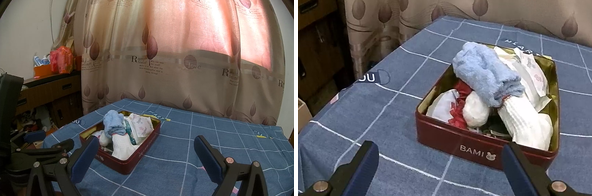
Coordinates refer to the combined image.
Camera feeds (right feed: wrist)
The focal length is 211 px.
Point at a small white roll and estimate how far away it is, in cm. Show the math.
Pixel: (475, 110)
Edge pixels: (465, 102), (485, 123)
Size in the image = √((485 - 465)² + (123 - 102)²) = 29 px
Actual size ≈ 3.7 cm
Depth = focal length · actual size / size in the image = 211 · 3.7 / 29 = 26.9 cm
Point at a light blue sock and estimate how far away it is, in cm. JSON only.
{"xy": [484, 75], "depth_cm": 26.0}
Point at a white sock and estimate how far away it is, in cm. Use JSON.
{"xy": [525, 123], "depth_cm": 22.9}
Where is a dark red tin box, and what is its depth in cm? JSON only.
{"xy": [470, 151], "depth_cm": 23.4}
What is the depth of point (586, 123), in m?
0.28
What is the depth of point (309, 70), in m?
0.74
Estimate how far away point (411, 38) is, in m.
0.51
